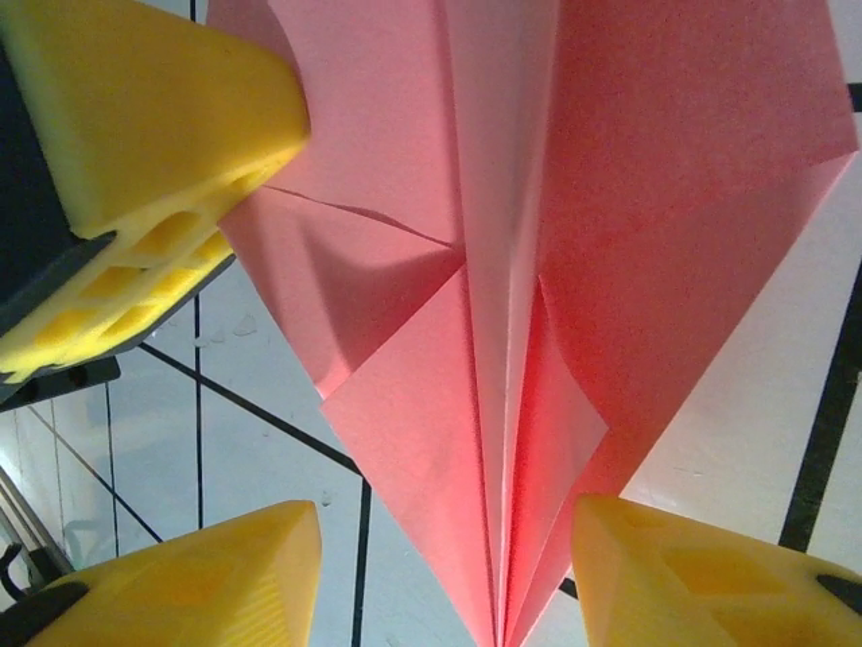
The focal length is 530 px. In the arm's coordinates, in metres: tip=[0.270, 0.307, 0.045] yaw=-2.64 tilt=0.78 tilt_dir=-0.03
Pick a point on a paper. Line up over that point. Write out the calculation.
Paper: at (540, 202)
Spot straight below the gripper: (489, 498)
Error right in the image ≈ 0.009 m
Error up in the image ≈ 0.056 m
Image right, in the arm's axes = (cos(yaw), sin(yaw)) = (cos(-2.64), sin(-2.64)) = (-0.877, -0.481)
Image up, in the arm's axes = (-sin(yaw), cos(yaw)) = (0.481, -0.877)
Move = error right × image right + error up × image up = 0.009 × (-0.877, -0.481) + 0.056 × (0.481, -0.877) = (0.019, -0.053) m
Goal = tip + move = (0.270, 0.307) + (0.019, -0.053) = (0.289, 0.254) m
Length of the move = √(0.019² + (-0.053)²) = 0.056 m
Lined up to begin with (within 0.02 m)? 0.056 ≥ 0.02, so no
